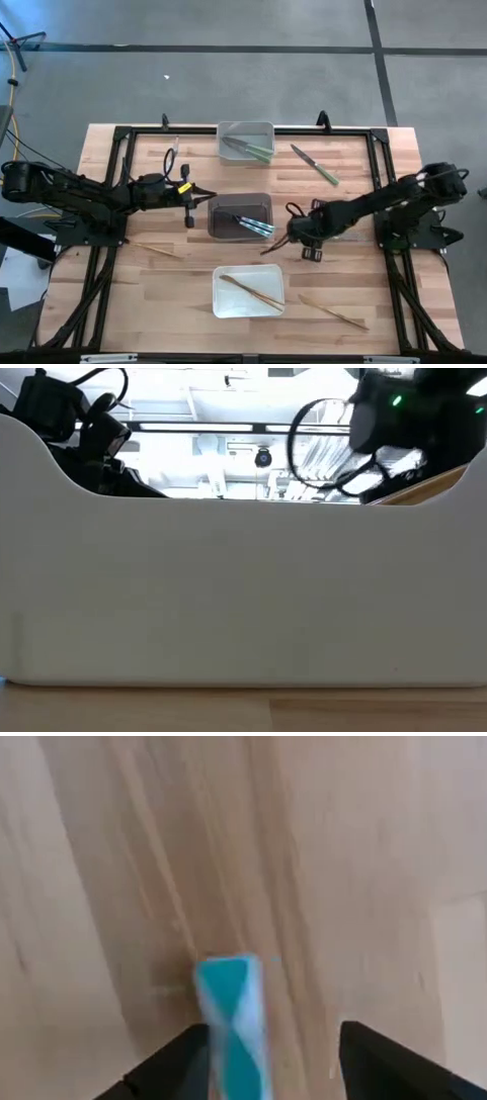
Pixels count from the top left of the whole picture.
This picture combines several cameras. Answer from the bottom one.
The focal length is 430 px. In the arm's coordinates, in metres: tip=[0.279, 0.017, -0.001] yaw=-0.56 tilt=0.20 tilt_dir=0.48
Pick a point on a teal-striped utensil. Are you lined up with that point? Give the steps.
Teal-striped utensil: pixel (231, 1013)
Spot straight below the gripper: (269, 1024)
Error right in the image ≈ -0.012 m
Error up in the image ≈ 0.008 m
Image right, in the arm's axes = (cos(yaw), sin(yaw)) = (cos(-0.56), sin(-0.56)) = (0.847, -0.531)
Image up, in the arm's axes = (-sin(yaw), cos(yaw)) = (0.531, 0.847)
Move = error right × image right + error up × image up = -0.012 × (0.847, -0.531) + 0.008 × (0.531, 0.847) = (-0.006, 0.013) m
Goal = tip + move = (0.279, 0.017) + (-0.006, 0.013) = (0.273, 0.030) m
Distance to move = √((-0.006)² + 0.013²) = 0.014 m
Lined up (within 0.02 m)? 0.014 < 0.02, so yes
